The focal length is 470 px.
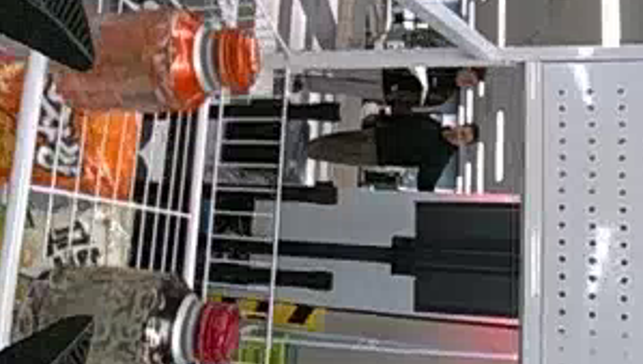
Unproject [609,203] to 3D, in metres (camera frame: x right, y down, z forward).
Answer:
(0.261, 0.020, 0.444)

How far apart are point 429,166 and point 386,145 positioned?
0.418 metres

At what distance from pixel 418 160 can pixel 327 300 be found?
2.275 m

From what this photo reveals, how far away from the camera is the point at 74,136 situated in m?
0.500

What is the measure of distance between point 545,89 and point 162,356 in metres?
0.418

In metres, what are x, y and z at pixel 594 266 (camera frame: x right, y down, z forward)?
(0.245, 0.076, 0.439)

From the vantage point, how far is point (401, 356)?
1.956 meters

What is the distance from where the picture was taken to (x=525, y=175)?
0.459 metres

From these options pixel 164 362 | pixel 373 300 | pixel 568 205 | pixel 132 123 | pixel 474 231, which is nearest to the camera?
pixel 164 362

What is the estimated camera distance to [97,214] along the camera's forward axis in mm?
517

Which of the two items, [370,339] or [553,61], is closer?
[553,61]

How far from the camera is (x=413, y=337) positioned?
6.644 feet

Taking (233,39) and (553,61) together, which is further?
(553,61)

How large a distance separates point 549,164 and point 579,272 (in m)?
0.102

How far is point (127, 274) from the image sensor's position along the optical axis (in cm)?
27.7

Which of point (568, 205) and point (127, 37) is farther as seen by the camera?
point (568, 205)

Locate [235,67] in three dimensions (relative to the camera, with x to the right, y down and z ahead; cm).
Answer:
(-5.3, -6.9, 28.1)

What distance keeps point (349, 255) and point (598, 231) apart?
3.138 feet

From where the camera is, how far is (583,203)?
1.468 ft

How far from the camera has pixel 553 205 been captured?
1.480 feet

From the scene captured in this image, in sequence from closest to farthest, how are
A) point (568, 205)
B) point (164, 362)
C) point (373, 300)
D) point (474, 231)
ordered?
point (164, 362)
point (568, 205)
point (474, 231)
point (373, 300)

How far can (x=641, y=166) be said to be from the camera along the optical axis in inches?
17.52

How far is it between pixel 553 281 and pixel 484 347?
5.566ft
